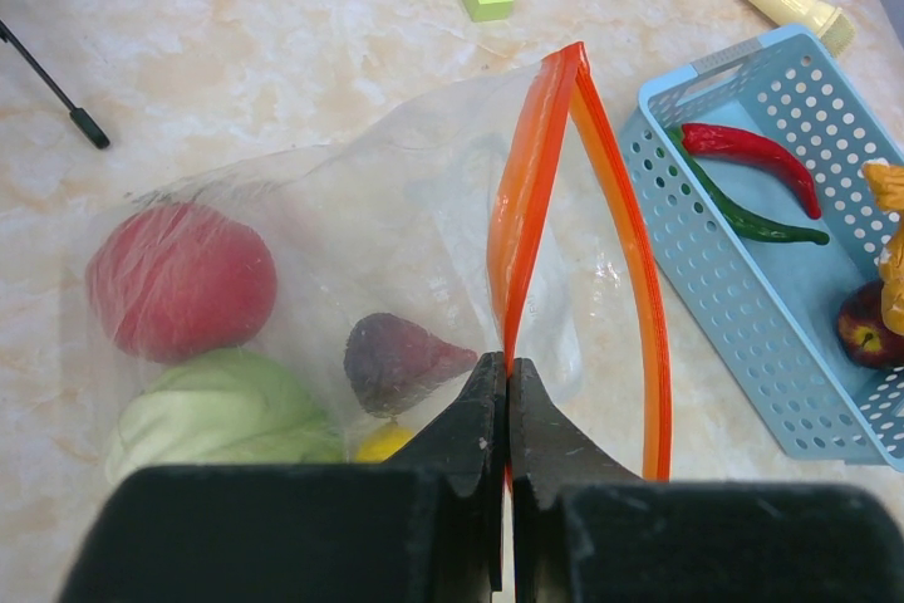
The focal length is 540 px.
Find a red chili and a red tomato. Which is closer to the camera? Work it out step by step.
Red chili: pixel (713, 141), depth ≈ 44.1 cm
Red tomato: pixel (181, 269), depth ≈ 23.4 cm
Depths: 23.4 < 44.1
Closer to the camera: red tomato
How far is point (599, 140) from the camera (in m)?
0.186
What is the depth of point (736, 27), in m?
0.549
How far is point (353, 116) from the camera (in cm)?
37.4
